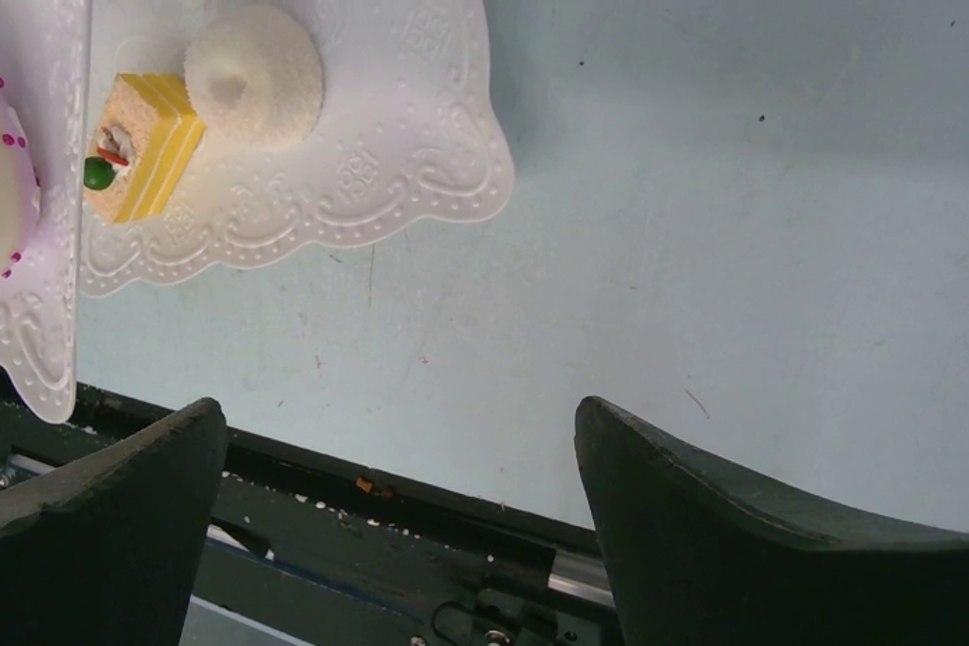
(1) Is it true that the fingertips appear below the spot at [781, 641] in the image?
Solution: no
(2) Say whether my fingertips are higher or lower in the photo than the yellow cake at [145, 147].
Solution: lower
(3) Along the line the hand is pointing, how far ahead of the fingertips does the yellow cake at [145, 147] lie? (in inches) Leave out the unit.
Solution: 5.7
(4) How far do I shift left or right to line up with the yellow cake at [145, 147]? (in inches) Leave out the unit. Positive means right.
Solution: -4.2
